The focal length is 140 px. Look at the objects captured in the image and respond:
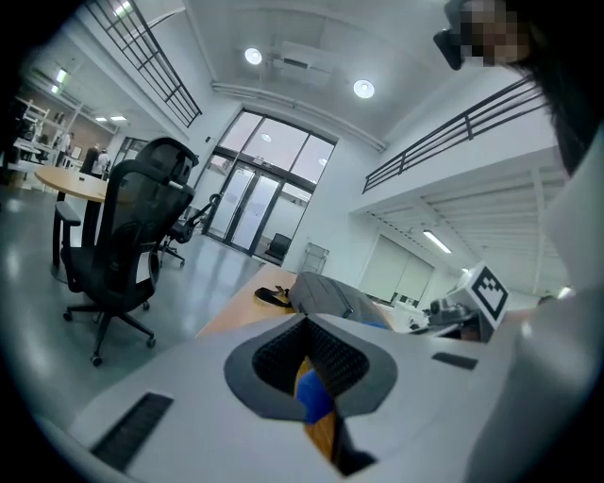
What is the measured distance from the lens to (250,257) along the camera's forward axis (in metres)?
3.979

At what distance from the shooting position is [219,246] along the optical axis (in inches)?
138.35

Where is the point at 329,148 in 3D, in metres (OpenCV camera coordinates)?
(0.846, -3.118, 4.171)

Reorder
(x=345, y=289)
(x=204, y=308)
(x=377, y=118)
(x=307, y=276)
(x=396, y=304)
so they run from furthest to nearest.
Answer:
(x=396, y=304) > (x=377, y=118) > (x=204, y=308) > (x=307, y=276) > (x=345, y=289)

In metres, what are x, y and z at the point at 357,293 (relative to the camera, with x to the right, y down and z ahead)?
(0.160, 0.154, 0.405)

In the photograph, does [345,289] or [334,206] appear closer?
[345,289]

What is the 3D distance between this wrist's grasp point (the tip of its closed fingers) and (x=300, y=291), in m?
0.333

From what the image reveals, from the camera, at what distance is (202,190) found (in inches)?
148.26

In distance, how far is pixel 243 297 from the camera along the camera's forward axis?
16.15 inches

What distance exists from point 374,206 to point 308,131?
338.4 cm

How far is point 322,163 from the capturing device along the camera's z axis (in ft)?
13.641

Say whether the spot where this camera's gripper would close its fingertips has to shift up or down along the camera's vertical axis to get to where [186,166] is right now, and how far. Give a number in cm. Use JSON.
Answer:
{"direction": "up", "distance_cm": 38.9}

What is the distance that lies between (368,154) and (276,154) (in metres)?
2.978

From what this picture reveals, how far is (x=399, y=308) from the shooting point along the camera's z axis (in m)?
3.720

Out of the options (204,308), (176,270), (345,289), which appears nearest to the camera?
(345,289)

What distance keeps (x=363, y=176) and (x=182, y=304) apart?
4983mm

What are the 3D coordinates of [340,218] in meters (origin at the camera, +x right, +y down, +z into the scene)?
(1.034, -0.707, 3.993)

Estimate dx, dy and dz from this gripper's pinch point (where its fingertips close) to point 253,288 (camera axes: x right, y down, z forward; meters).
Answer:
(-0.198, 0.116, 0.396)

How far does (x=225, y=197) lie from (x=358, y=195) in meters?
3.993

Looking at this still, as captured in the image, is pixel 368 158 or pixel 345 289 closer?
pixel 345 289

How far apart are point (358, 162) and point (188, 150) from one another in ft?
15.309

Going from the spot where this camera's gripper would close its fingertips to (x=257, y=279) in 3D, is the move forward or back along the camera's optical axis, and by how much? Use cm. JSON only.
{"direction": "forward", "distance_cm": 49.1}

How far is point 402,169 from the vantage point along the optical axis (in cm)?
237.7

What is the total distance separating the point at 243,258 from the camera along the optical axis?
3556 millimetres

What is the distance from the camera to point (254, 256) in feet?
13.139

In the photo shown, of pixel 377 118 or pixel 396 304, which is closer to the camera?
pixel 377 118

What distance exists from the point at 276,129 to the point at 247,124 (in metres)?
1.055
